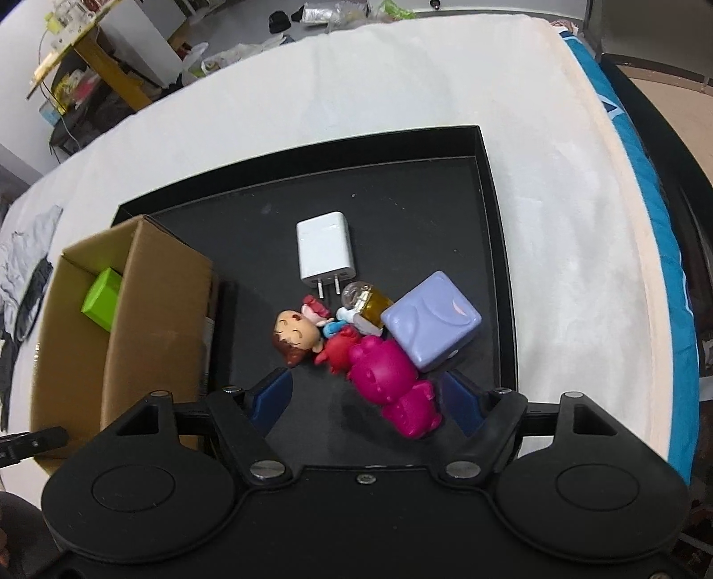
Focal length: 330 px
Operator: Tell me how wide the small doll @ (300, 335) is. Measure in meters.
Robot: 0.029 m.
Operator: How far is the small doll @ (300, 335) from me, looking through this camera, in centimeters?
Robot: 20.3 cm.
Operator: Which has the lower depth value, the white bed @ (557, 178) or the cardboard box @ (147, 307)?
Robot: The cardboard box.
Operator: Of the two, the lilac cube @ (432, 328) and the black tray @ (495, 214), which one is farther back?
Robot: The black tray.
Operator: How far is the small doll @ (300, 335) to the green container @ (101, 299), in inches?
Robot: 7.4 in.
